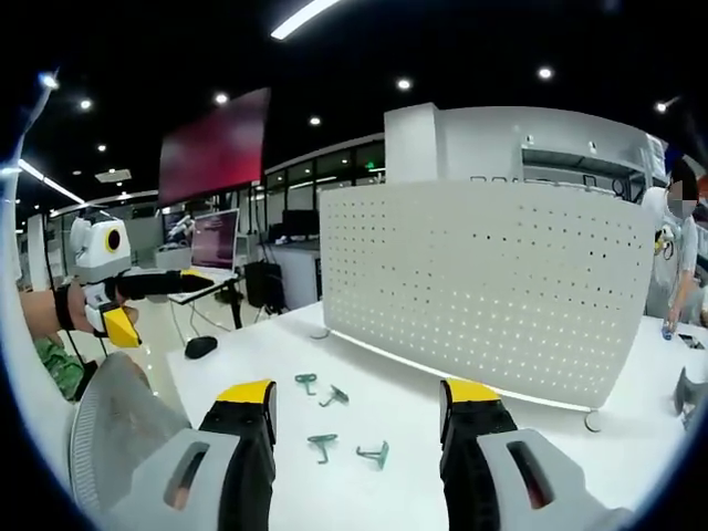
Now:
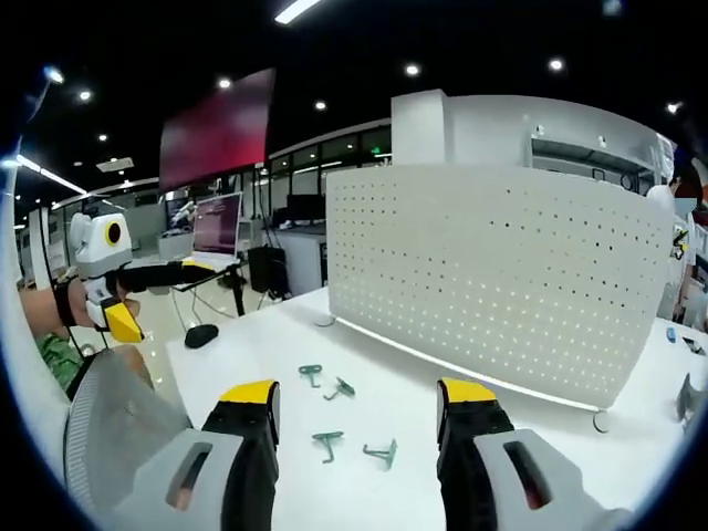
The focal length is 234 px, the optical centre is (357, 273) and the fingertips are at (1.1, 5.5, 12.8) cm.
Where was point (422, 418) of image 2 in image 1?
[414, 423]
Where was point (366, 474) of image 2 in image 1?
[359, 474]
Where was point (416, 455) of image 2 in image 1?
[408, 457]
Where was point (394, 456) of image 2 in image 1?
[385, 457]
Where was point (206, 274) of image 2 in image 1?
[205, 284]
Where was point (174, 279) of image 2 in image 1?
[172, 287]
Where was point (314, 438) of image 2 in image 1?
[309, 441]
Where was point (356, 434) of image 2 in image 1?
[350, 437]
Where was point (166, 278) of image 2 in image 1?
[165, 286]
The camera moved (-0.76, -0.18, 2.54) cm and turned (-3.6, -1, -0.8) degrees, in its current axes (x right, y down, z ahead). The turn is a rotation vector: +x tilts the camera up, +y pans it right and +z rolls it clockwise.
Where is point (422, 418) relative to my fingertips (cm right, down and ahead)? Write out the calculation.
Match in image 1: (414, 423)
Lens distortion: too large to triangulate
Depth by eye ≈ 29.3 cm
Right of the camera ≈ 9.7 cm
Down from the camera ≈ 21.8 cm
From the fingertips = (right, down, depth) − fingertips = (9.7, 21.8, 29.3) − (1.1, 5.5, 12.8) = (8.6, 16.3, 16.5) cm
Between the fingers? no
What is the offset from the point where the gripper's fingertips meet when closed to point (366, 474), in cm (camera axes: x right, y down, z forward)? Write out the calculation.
Match in image 1: (359, 474)
Lens distortion: noticeable, but triangulation still works here
With the camera's turn undone = (359, 474) rotated by (3.6, 1, 0.8) degrees = (360, 450)
Disparity in y = 450 − 474 = -24 px
Pixels from centre = 450 − 273 = 177 px
Depth = (focal length × move down − pixels from centre × move ahead) ÷ disparity = (234 × (-0.18) − 177 × 2.54) ÷ (-24) = (-42.12 − 449.58) ÷ (-24) = -491.7 ÷ (-24) = 20.5 cm
Right of the camera ≈ 1.1 cm
Down from the camera ≈ 24.2 cm
From the fingertips = (right, down, depth) − fingertips = (1.1, 24.2, 20.5) − (1.1, 5.5, 12.8) = (0.0, 18.7, 7.7) cm
Between the fingers? no
